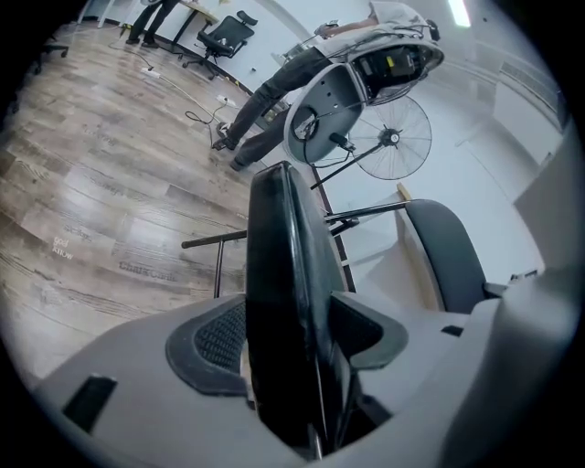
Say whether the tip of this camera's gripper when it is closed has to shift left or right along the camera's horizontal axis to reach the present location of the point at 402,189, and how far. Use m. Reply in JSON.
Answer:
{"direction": "right", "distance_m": 0.513}

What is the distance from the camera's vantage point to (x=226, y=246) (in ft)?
1.93

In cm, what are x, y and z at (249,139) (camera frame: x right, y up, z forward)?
(-25.9, 57.4, 76.5)

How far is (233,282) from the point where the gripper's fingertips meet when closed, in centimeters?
52.5

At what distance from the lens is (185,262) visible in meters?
0.42

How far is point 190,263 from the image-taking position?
17.22 inches

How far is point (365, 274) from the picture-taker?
1.38 meters

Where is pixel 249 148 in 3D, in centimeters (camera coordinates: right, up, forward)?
(-25.7, 50.0, 75.8)

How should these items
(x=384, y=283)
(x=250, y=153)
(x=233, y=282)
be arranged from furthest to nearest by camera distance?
(x=384, y=283), (x=250, y=153), (x=233, y=282)

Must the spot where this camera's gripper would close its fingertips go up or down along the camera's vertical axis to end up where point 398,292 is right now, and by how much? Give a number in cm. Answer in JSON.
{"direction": "down", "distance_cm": 56.8}

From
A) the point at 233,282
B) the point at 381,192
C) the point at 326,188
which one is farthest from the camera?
the point at 326,188

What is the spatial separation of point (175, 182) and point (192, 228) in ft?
0.78

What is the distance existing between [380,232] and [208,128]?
6.214 ft

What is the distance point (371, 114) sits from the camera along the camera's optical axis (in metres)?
0.83

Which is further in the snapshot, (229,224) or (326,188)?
(326,188)

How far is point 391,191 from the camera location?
4.781 ft

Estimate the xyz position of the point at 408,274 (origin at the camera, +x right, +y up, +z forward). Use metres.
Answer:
(1.154, -0.444, 1.083)

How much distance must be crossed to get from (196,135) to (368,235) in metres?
1.84

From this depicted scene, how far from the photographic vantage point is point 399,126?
823 millimetres

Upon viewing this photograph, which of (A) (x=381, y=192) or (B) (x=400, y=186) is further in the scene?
(A) (x=381, y=192)

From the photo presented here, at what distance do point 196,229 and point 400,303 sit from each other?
1.73m

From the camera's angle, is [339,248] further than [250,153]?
Yes

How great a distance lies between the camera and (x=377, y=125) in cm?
88.3

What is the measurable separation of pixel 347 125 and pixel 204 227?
82.7cm

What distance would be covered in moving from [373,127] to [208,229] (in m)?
1.41

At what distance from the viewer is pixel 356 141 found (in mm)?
1014

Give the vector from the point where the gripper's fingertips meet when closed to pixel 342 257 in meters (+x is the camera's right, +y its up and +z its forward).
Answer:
(0.623, -0.287, 1.510)
